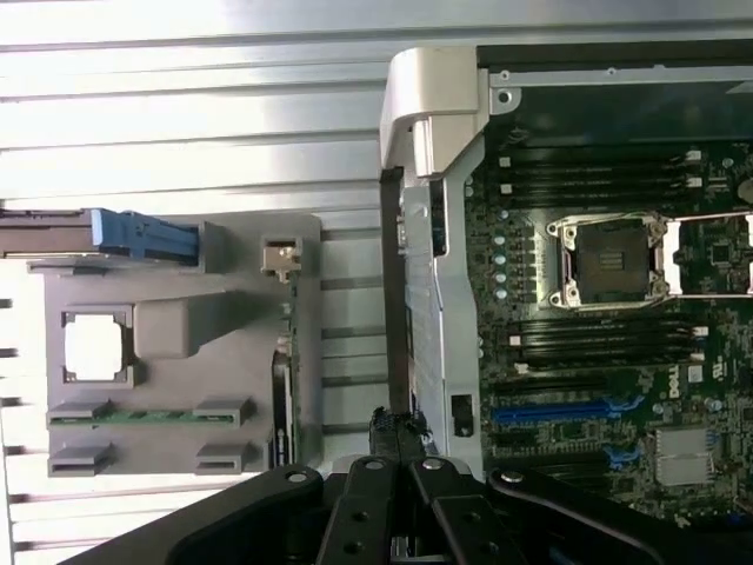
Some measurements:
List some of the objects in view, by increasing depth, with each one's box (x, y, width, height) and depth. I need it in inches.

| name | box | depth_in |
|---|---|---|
| open computer chassis | [380, 41, 373, 488] | 14.1 |
| green computer motherboard | [466, 139, 287, 386] | 14.4 |

